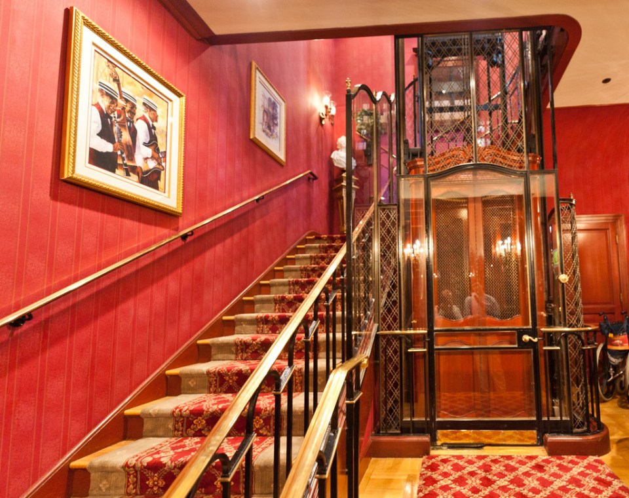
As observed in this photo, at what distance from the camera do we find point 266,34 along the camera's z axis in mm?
3625

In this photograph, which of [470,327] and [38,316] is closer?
[38,316]

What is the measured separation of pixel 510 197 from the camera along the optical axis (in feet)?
13.8

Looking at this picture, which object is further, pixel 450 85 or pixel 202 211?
pixel 450 85

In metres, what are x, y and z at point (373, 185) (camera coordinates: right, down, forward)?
(0.54, -0.58, 4.32)

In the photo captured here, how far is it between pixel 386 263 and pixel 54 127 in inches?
111

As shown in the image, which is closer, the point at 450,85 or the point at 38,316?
the point at 38,316

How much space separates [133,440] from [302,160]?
14.4ft

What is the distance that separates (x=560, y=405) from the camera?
12.4 ft

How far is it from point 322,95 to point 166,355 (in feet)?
17.5

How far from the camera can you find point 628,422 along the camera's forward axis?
4.45 metres

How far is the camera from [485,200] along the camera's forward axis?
13.9 ft

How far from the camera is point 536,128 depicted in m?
4.23

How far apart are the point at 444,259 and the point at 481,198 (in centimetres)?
65

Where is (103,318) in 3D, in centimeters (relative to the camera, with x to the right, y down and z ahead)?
(-115, 38, 259)

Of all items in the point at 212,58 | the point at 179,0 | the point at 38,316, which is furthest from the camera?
the point at 212,58

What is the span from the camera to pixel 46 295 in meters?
2.22

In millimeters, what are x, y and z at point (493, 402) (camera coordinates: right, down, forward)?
(1534, 1315, 4074)

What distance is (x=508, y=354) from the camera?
4.06m

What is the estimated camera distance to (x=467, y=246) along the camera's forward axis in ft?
13.8

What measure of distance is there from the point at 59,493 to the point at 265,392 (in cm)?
118

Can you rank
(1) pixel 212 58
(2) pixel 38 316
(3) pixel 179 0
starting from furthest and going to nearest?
1. (1) pixel 212 58
2. (3) pixel 179 0
3. (2) pixel 38 316

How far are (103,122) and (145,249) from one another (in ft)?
2.52
